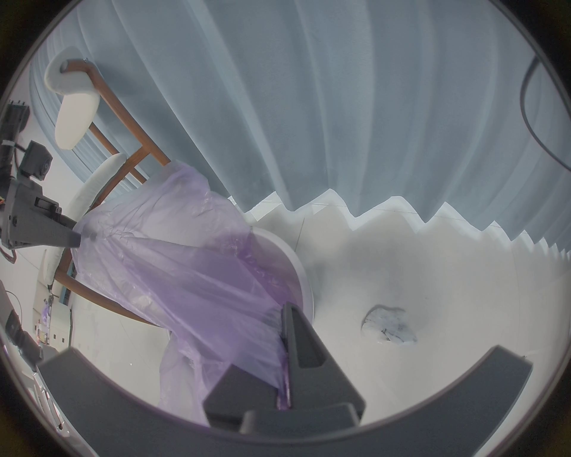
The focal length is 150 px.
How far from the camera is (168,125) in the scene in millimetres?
314

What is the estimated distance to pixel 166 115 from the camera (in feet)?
0.971

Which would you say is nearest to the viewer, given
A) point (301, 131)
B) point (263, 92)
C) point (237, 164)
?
point (263, 92)

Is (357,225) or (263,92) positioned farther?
(357,225)

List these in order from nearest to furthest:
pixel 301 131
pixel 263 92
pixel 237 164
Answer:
1. pixel 263 92
2. pixel 301 131
3. pixel 237 164

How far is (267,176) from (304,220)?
0.186m

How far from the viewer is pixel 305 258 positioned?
0.428 metres

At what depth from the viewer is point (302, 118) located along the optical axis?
26.2 cm

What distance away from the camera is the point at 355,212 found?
0.398 metres

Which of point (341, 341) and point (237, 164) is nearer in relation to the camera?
point (341, 341)

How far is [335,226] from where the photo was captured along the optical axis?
449 millimetres

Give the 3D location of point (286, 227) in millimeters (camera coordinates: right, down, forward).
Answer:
(6, -5, 507)

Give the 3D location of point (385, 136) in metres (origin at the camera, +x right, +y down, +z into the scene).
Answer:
(0.185, -0.169, 0.222)

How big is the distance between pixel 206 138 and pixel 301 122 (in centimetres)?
22.8

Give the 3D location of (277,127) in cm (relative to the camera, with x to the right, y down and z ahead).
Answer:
(-1.4, -19.8, 26.5)

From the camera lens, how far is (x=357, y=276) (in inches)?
13.97

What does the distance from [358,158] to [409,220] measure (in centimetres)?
26.0

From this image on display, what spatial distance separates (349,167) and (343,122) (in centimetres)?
10.5

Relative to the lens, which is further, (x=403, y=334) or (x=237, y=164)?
(x=237, y=164)

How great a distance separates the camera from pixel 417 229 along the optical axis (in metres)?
0.351

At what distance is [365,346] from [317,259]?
0.249 meters

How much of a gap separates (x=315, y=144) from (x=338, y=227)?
24.5 cm

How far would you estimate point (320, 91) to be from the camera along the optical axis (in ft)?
0.728
